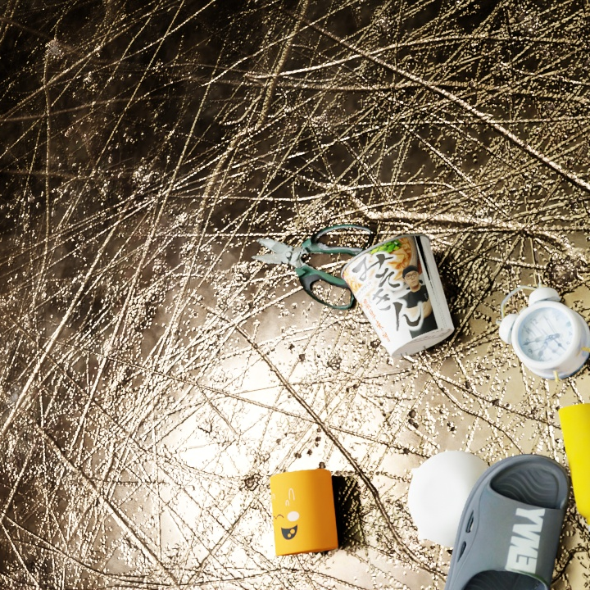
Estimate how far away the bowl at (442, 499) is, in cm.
88.7
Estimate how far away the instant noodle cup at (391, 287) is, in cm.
95.0
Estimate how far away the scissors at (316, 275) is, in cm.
108.5
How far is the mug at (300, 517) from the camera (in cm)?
96.0
